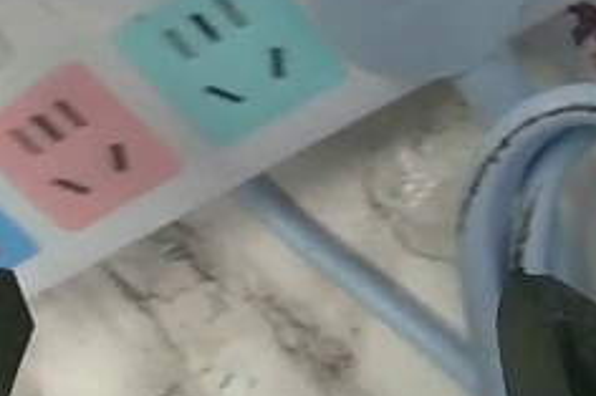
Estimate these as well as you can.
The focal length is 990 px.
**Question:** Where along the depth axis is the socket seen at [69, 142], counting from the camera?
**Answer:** Approximately 20.6 centimetres

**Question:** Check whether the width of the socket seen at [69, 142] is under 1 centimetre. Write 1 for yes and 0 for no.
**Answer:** 0

